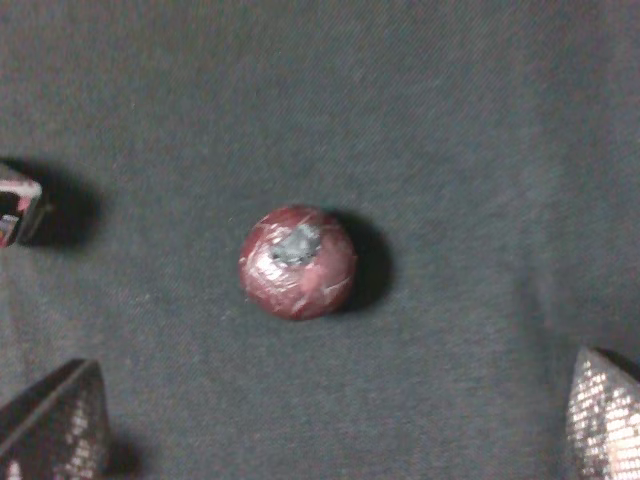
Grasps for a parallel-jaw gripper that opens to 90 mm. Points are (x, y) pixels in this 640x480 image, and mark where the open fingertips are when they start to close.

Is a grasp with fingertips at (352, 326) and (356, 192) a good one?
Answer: No

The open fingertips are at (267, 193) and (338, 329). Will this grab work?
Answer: Yes

